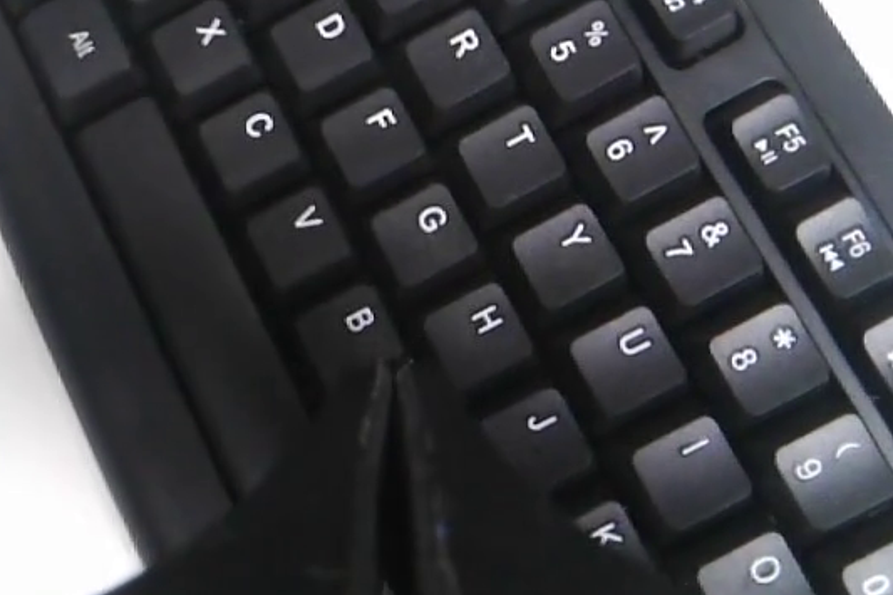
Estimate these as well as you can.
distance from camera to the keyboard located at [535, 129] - 14 cm
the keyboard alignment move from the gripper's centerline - right 2 cm and up 4 cm
